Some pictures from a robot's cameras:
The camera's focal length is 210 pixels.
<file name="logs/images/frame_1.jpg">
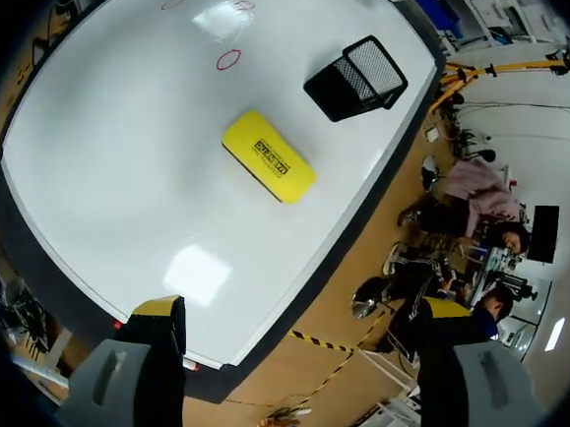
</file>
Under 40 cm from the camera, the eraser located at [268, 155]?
yes
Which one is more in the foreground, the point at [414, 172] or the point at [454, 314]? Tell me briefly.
Closer: the point at [454, 314]
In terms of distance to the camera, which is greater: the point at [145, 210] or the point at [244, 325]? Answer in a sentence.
That would be the point at [244, 325].
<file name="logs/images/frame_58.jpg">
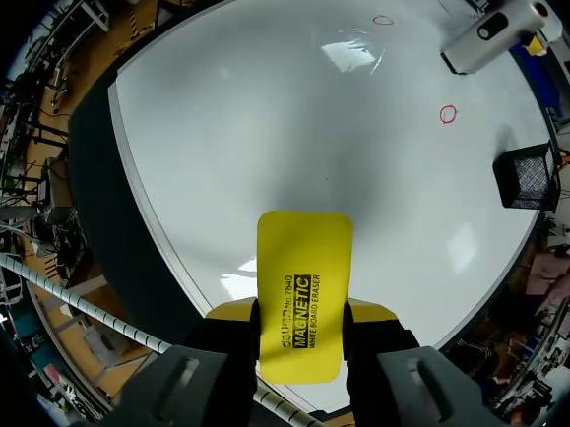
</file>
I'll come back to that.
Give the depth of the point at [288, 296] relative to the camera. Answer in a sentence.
The point at [288, 296] sits about 9.4 cm away.
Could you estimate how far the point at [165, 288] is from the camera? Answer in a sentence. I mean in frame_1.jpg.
The depth is 21.3 cm.
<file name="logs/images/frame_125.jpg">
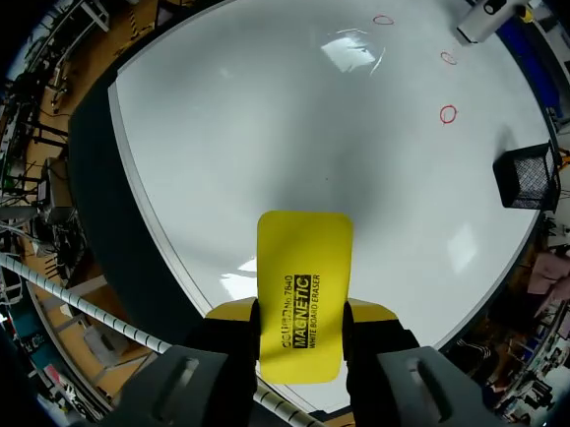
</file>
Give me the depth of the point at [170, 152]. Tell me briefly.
Roughly 18.0 cm.
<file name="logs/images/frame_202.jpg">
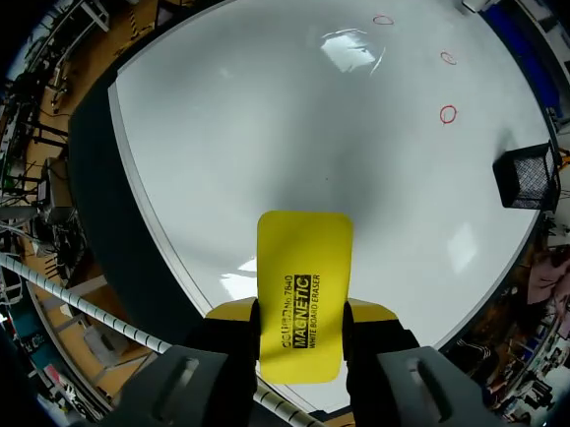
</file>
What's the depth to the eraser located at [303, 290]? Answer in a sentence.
I'd estimate 9.1 cm.
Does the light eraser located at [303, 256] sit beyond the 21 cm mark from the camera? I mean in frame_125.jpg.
no
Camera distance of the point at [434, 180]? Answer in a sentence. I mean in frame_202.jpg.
I'd say 17.6 cm.
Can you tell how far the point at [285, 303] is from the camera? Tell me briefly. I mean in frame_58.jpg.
Estimated at 9.4 cm.
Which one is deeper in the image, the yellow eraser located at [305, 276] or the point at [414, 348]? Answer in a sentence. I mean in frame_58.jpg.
The yellow eraser located at [305, 276] sits farther back.
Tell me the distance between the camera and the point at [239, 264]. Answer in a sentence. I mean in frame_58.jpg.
I'd estimate 18.3 cm.
